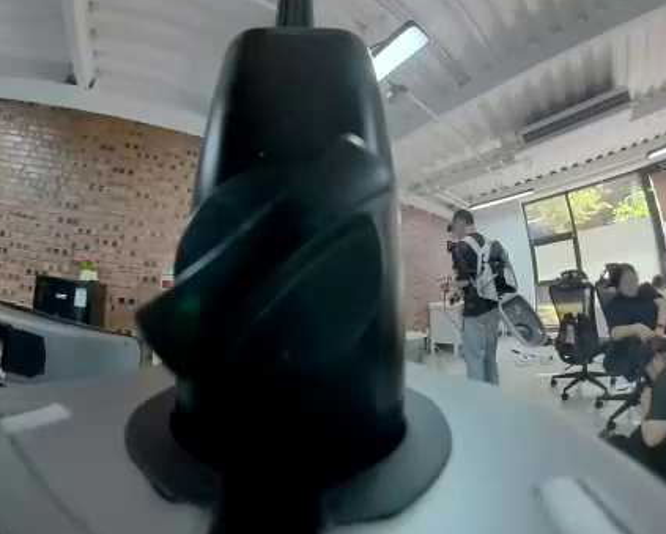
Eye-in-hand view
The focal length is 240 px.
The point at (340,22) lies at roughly 1.0 meters from the camera.
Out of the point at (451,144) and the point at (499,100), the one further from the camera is the point at (451,144).
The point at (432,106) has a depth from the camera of 1.8 meters.
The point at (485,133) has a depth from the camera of 2.1 meters.
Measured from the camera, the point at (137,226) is 1.2 meters away.
